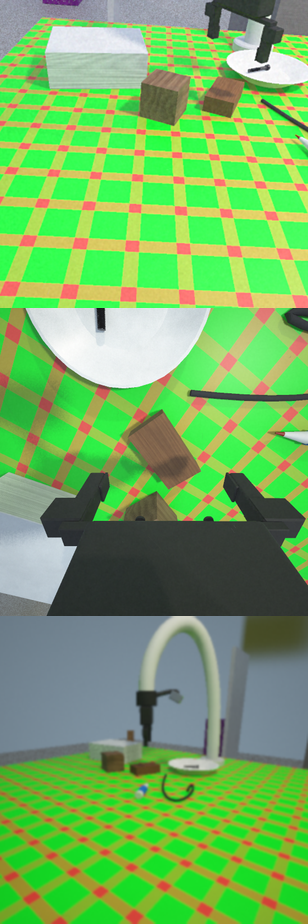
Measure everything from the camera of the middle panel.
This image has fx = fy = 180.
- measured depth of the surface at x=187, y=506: 269 mm
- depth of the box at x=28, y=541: 212 mm
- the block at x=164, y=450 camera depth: 201 mm
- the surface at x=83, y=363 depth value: 171 mm
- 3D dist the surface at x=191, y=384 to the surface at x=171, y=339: 49 mm
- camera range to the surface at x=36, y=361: 187 mm
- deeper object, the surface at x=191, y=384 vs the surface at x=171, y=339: the surface at x=191, y=384
